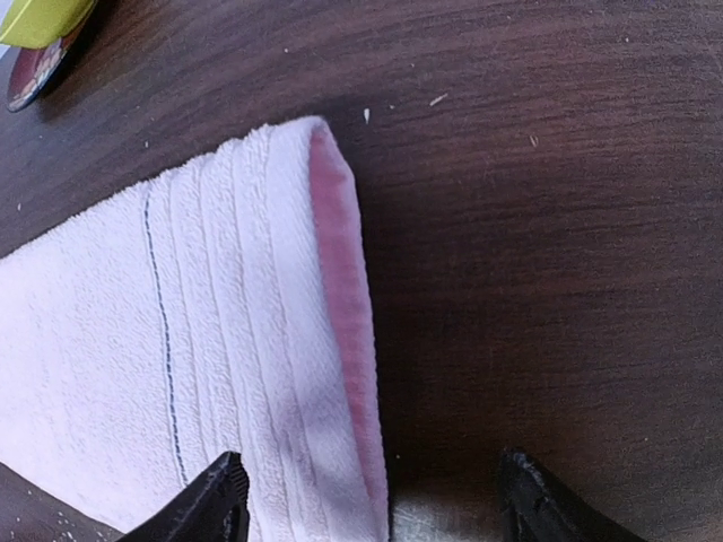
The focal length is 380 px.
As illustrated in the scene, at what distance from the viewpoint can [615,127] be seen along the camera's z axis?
0.306 ft

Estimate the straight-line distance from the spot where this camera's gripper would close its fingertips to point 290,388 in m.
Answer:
0.03

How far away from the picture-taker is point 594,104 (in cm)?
9.6

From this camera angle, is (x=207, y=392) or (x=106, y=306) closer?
(x=207, y=392)

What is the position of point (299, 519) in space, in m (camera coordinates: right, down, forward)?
(-0.020, 0.075, 0.096)

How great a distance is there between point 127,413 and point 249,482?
6.6 cm

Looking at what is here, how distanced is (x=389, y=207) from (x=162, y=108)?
0.401ft

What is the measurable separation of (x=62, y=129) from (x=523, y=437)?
0.29m

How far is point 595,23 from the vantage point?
3.80 inches

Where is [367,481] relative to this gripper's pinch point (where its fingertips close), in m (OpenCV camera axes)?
(-0.001, 0.003, 0.001)

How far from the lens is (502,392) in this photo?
0.10 m

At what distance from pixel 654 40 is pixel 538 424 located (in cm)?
13.2

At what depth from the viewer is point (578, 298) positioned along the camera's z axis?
93mm

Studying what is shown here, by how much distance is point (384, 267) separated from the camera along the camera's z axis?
0.11m

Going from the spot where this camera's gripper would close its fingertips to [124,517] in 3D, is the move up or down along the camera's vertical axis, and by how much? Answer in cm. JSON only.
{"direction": "down", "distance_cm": 6.1}

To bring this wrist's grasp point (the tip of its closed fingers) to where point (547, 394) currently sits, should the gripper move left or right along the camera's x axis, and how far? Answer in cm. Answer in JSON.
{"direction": "right", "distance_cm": 4.7}

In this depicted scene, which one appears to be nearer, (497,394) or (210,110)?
(497,394)

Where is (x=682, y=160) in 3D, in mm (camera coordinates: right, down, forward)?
(96, -33, 85)

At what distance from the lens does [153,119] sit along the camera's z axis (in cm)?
15.1

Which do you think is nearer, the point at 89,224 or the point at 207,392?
the point at 207,392

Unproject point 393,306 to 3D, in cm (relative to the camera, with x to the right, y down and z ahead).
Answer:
(0.8, 1.1, 10.9)

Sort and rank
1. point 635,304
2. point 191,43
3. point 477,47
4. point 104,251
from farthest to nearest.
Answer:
point 191,43 > point 104,251 > point 477,47 > point 635,304

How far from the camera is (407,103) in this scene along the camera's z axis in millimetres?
114

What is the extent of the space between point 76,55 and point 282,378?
28.3 cm

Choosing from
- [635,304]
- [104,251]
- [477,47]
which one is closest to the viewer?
[635,304]

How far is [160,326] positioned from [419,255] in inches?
3.52

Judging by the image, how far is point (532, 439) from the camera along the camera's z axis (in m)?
0.09
